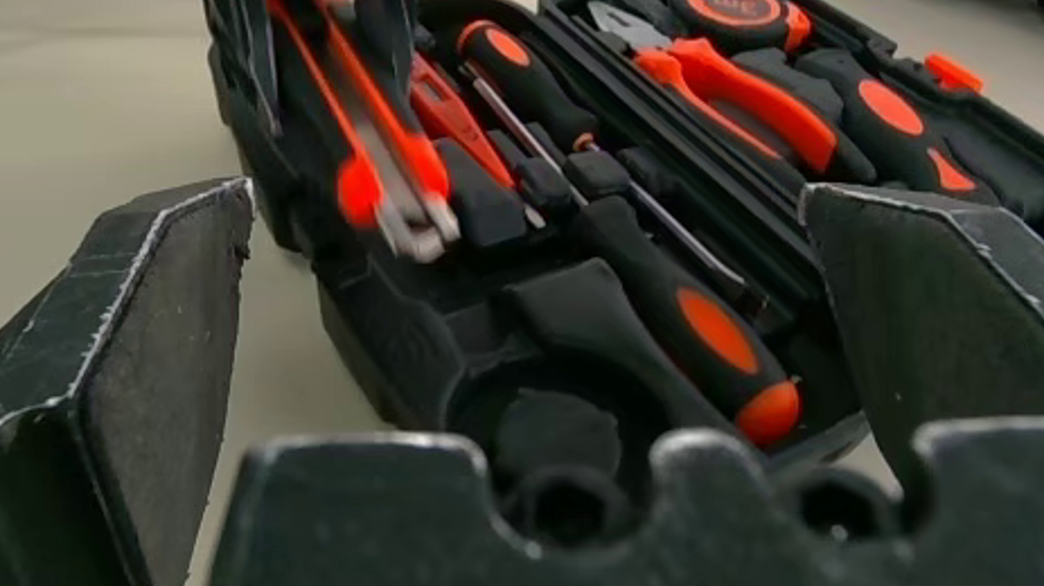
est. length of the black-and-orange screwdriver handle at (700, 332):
9.0 centimeters.
